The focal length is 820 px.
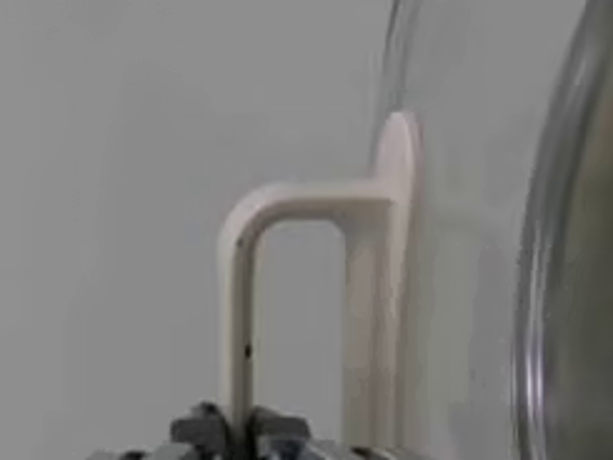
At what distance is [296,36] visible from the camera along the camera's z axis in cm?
51.5

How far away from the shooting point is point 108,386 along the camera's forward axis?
0.555 m

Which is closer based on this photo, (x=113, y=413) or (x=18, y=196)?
(x=18, y=196)

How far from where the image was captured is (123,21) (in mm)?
502

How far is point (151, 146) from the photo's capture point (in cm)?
52.1

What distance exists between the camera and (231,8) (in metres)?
0.506

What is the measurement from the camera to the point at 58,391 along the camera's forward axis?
55.2 centimetres

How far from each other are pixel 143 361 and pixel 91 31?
22.2cm

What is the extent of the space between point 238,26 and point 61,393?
0.902ft

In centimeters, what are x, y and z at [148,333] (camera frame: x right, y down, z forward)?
(-10.8, 7.0, 55.0)

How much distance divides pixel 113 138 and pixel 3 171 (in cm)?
7.6

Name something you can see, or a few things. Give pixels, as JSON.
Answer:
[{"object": "lid handle", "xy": [241, 303]}]

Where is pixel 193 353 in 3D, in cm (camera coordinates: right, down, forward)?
(-7.8, 8.4, 55.4)

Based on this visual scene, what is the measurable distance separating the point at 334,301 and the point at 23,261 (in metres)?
0.209

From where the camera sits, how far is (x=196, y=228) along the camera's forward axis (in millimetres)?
536

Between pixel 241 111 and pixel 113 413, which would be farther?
pixel 113 413

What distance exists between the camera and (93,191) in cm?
52.4
